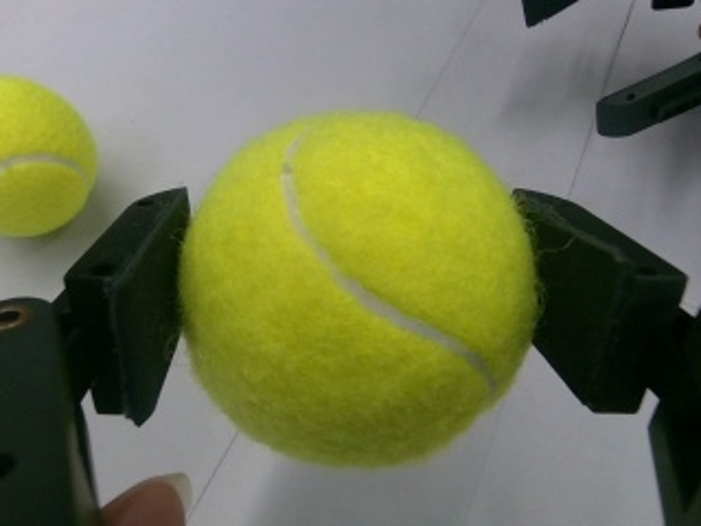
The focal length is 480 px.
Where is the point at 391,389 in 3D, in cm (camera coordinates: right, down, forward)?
(0.6, 2.0, 7.7)

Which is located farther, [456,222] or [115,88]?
[115,88]

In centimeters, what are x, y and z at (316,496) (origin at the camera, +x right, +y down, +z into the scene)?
(-1.3, 8.8, 17.7)

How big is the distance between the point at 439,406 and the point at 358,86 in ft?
0.792

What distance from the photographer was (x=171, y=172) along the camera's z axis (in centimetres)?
23.8

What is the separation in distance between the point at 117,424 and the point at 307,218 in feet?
0.491

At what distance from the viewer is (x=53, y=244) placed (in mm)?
211

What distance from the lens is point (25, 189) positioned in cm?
17.4

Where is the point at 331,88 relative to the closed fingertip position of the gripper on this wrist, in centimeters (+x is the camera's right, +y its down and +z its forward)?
(-0.8, -9.8, 17.2)

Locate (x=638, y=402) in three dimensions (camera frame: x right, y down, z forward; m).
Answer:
(0.050, 0.024, 0.087)

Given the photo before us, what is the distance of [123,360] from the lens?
7.6cm

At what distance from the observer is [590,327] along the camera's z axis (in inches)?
3.42

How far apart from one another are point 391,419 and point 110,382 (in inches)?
1.87

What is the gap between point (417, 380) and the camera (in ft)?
0.252

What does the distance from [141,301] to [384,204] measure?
0.045m

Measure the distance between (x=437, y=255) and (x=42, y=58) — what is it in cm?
29.6

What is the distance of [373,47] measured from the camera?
0.302 meters

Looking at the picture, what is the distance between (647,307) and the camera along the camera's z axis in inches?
3.12

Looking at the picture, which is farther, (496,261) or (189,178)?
(189,178)

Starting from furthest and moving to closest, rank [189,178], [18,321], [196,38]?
1. [196,38]
2. [189,178]
3. [18,321]

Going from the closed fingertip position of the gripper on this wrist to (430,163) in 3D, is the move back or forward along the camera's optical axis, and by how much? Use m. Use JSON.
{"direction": "back", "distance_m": 0.023}

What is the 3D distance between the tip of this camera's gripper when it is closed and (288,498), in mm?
117

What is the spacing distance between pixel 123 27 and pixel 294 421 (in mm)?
299

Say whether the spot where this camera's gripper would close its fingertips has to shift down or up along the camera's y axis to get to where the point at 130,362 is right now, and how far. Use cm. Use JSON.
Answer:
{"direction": "down", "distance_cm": 2.1}

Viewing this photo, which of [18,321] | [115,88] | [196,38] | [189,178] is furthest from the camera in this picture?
[196,38]

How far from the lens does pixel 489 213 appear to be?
0.280ft

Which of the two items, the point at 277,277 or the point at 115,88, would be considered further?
the point at 115,88
